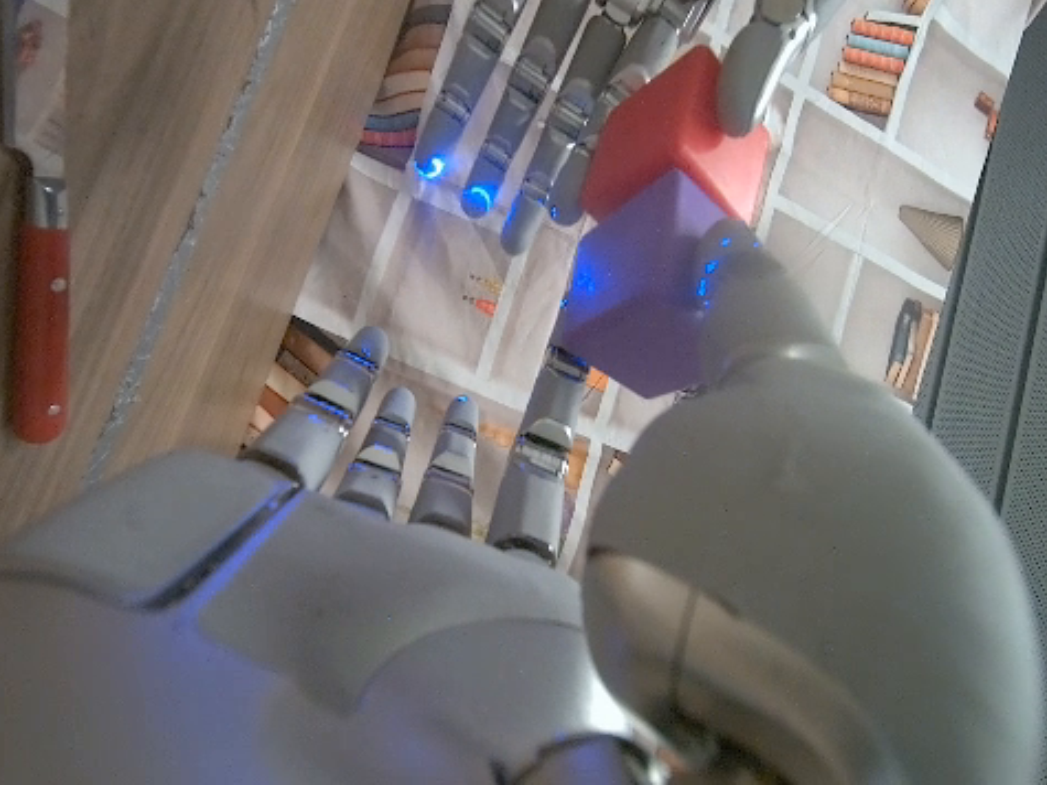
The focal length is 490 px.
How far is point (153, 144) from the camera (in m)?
0.221
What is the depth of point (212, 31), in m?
0.234
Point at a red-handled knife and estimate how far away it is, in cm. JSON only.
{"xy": [40, 276], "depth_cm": 17.5}
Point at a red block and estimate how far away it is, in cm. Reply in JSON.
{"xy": [662, 133], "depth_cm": 14.7}
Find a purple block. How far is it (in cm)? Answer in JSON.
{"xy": [633, 298], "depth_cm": 12.7}
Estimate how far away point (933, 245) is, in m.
0.692
